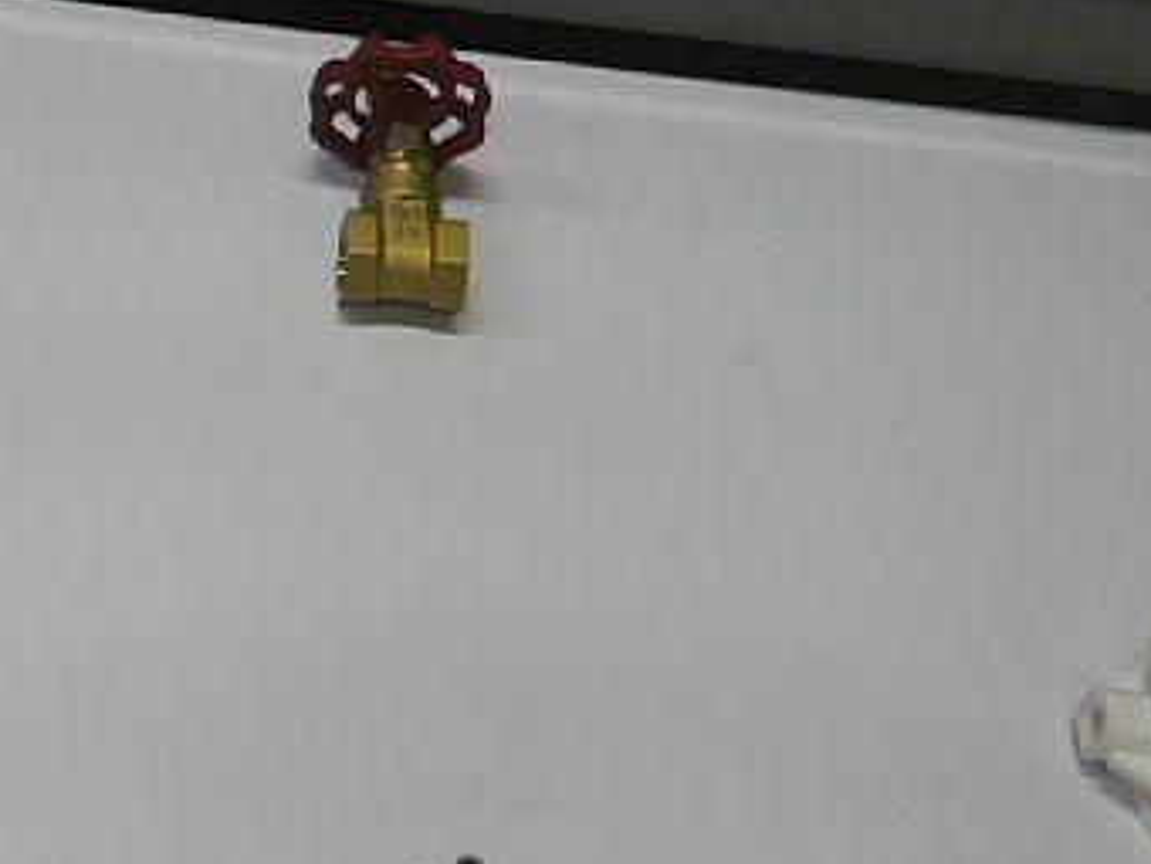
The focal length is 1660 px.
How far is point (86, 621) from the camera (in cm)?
38.2
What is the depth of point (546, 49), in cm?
55.8
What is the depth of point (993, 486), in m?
0.460
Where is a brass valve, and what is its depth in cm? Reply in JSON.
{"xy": [397, 106], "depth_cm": 47.2}
